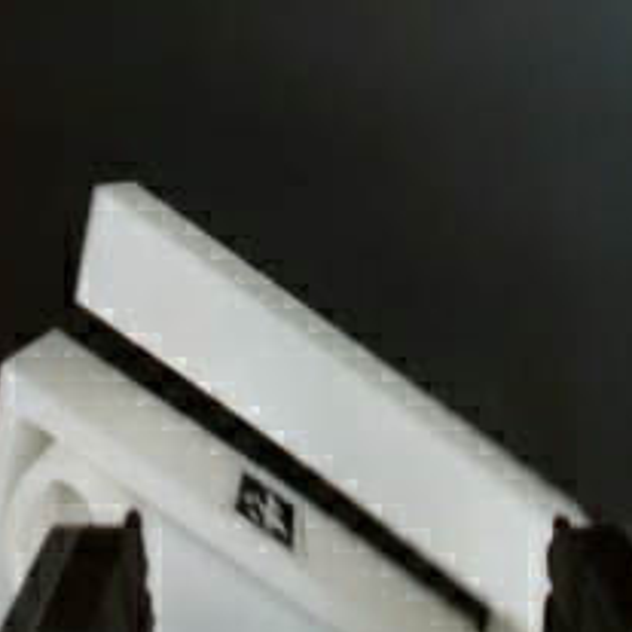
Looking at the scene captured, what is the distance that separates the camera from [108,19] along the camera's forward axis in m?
0.17

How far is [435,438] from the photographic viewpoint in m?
0.15

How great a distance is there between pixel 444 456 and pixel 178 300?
8.5 cm

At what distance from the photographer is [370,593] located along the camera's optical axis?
0.17m

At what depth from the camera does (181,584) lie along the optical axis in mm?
182

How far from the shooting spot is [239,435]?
17.7 cm

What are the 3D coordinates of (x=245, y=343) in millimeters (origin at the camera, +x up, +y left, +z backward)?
(-5, 21, -146)

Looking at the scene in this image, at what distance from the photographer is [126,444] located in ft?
0.50

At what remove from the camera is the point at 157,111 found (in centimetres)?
16.8

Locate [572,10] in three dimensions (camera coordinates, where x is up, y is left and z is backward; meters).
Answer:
(0.059, -0.088, -0.165)

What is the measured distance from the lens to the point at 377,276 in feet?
0.57

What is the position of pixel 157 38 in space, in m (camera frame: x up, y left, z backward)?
(0.054, 0.055, -0.166)

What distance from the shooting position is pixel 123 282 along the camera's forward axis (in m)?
0.14

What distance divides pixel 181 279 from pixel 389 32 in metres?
0.09

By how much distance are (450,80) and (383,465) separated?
79 millimetres

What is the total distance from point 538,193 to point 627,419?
58 mm

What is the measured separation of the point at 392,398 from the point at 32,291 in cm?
12.9

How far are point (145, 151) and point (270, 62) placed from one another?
0.05 metres

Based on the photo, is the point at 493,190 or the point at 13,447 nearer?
the point at 13,447

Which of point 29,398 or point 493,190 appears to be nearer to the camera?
point 29,398
